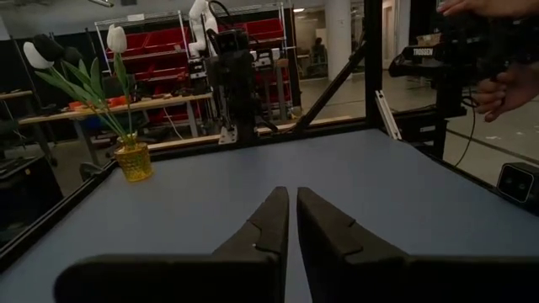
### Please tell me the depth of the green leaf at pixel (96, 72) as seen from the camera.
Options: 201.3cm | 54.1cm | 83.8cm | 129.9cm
54.1cm

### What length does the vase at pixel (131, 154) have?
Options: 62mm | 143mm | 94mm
94mm

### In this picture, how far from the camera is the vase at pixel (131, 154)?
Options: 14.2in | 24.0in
24.0in

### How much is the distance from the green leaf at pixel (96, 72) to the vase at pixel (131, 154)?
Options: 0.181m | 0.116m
0.181m

